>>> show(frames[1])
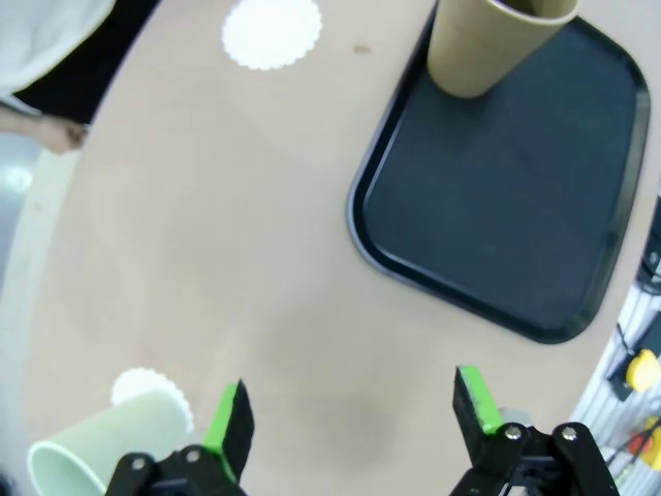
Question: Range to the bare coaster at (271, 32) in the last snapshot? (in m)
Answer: About 0.320m.

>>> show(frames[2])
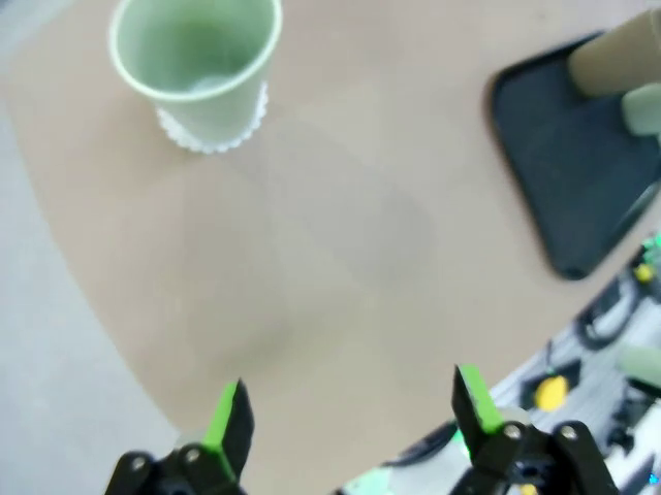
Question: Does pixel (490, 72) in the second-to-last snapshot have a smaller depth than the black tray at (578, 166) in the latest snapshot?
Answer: Yes.

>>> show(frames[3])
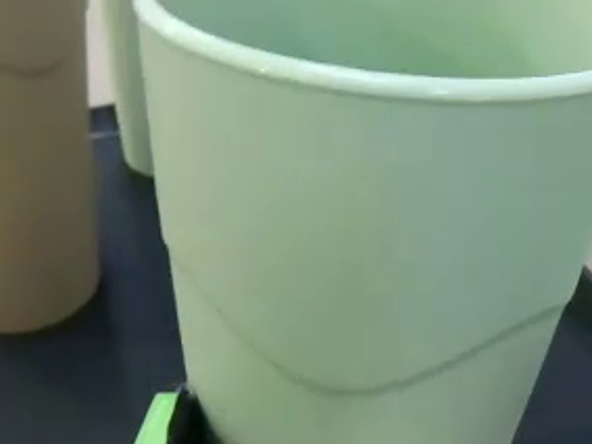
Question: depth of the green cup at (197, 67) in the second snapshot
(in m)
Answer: About 0.268m.

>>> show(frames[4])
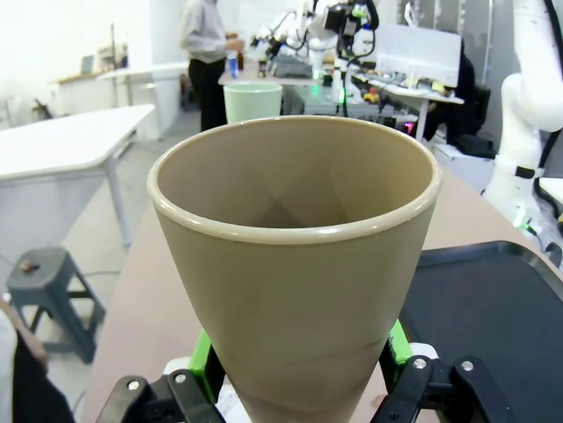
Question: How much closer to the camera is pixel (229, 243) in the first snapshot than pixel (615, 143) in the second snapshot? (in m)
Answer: 0.071m.

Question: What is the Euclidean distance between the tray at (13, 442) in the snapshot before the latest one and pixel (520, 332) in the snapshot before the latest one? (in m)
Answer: About 0.193m.

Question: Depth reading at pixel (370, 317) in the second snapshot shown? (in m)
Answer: About 0.351m.

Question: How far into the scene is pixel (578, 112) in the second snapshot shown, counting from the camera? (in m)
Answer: About 0.381m.

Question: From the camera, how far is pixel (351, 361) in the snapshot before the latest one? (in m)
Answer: About 0.100m.

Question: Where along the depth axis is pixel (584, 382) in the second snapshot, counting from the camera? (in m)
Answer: About 0.608m.

